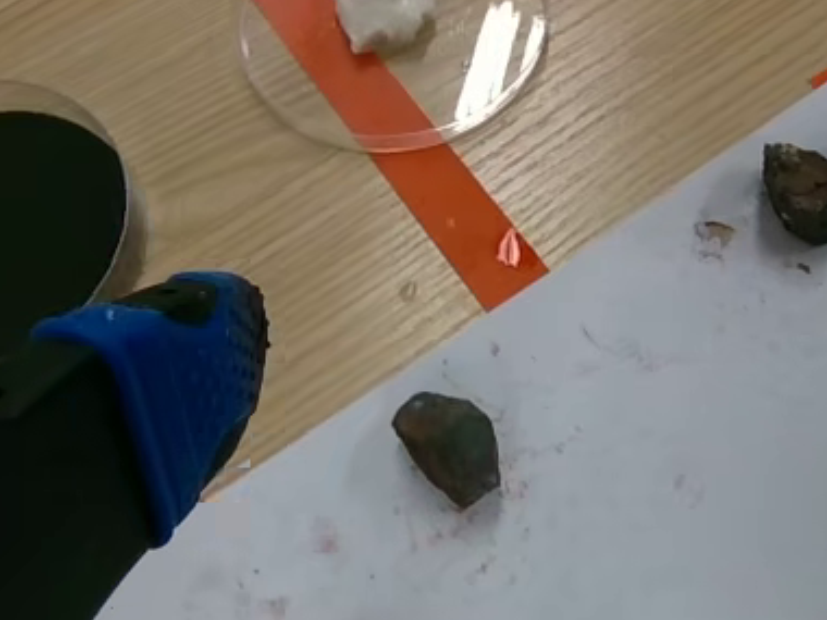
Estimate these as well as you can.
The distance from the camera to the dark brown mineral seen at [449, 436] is 19.1 centimeters.
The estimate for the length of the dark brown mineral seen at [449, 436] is 2.9 centimeters.
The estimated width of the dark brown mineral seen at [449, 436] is 1.9 centimeters.
